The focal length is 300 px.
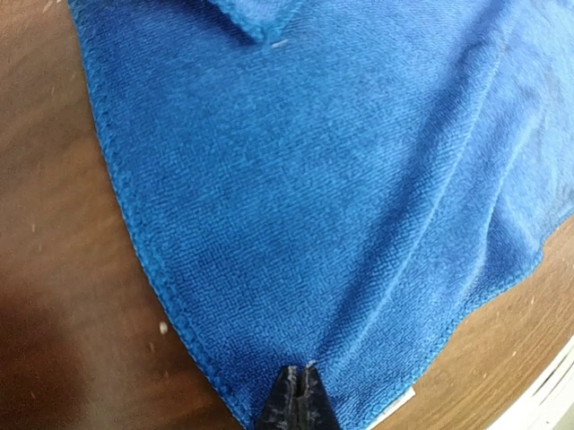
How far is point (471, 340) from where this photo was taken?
0.119m

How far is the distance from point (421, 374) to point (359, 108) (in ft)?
0.361

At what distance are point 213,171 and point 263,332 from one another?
50mm

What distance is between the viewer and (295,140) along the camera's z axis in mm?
86

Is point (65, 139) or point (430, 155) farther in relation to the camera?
point (430, 155)

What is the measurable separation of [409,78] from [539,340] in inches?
7.19

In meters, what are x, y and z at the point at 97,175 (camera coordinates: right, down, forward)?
(-0.056, -0.014, 0.073)

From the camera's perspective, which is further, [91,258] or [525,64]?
[525,64]

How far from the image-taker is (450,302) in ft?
0.341

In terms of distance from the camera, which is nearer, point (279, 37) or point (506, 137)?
point (279, 37)

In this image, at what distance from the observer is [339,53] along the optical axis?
8.7 centimetres

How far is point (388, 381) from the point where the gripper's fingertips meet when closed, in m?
0.036

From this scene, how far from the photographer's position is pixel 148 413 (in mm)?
84

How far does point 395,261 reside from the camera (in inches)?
3.73

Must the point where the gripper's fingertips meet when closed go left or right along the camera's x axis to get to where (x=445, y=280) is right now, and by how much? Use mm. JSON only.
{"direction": "right", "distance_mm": 55}

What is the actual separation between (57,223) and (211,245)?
4.8 cm

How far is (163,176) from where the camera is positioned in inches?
3.09

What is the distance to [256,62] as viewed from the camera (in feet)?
0.264

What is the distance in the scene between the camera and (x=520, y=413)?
15.4 centimetres

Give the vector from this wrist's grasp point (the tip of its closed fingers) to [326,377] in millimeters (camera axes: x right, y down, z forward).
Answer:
(10, -1, 0)

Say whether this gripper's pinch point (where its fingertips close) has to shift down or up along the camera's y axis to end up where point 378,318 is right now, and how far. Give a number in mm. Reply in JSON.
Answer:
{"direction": "up", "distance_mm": 21}

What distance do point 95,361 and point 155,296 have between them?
34 mm

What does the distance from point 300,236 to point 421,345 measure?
0.214 ft

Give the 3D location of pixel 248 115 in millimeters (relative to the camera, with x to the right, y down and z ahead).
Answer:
(-13, -31, 82)

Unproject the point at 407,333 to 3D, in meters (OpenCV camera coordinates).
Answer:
(0.041, 0.040, 0.100)
